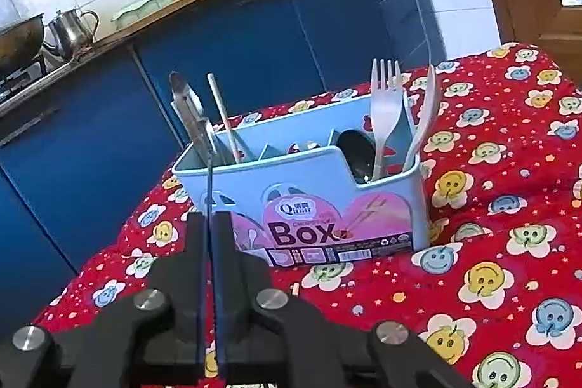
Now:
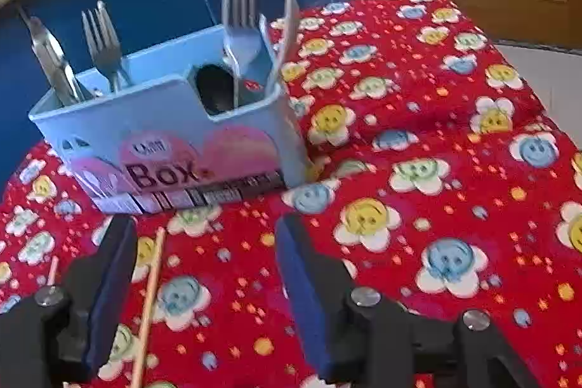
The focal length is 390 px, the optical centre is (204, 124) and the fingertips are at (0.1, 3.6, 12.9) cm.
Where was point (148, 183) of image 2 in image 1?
[287, 240]
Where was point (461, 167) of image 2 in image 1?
[566, 232]
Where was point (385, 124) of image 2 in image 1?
[500, 189]
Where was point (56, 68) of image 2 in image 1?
[197, 122]
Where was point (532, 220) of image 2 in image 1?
out of view
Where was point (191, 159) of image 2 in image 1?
[333, 221]
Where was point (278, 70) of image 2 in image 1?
[419, 142]
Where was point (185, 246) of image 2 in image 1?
[319, 300]
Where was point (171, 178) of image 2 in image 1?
[311, 237]
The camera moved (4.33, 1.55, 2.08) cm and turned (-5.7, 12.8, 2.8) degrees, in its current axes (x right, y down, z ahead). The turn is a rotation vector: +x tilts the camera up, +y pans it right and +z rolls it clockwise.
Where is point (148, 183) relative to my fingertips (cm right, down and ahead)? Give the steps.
In image 1: (287, 240)
Lens distortion: too large to triangulate
Depth ≈ 28.8 cm
Right of the camera = (x − centre x) × depth / focal length = (148 − 204) × 28.8 / 390 = -4.1 cm
Down from the camera = (y − centre y) × depth / focal length = (183 − 124) × 28.8 / 390 = 4.4 cm
From the fingertips = (right, down, depth) − fingertips = (-4.1, 4.4, 28.8) − (0.1, 3.6, 12.9) = (-4.2, 0.8, 15.9) cm
Between the fingers? no
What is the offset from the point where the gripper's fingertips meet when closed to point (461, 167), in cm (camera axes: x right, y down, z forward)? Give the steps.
In image 1: (566, 232)
Lens distortion: too large to triangulate
Depth ≈ 20.9 cm
Right of the camera ≈ 16.4 cm
Down from the camera ≈ 2.7 cm
From the fingertips = (right, down, depth) − fingertips = (16.4, 2.7, 20.9) − (0.1, 3.6, 12.9) = (16.3, -0.9, 8.0) cm
Between the fingers? no
